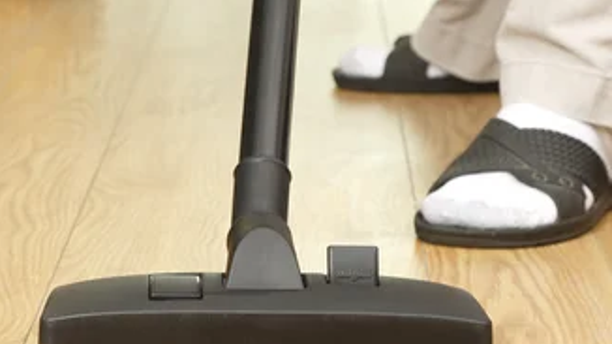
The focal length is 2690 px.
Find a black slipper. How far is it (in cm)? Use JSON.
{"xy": [408, 78], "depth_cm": 286.7}
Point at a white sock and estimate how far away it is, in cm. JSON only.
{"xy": [376, 64], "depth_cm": 288.2}
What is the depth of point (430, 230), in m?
2.344
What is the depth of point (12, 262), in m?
2.285
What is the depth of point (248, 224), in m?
2.102
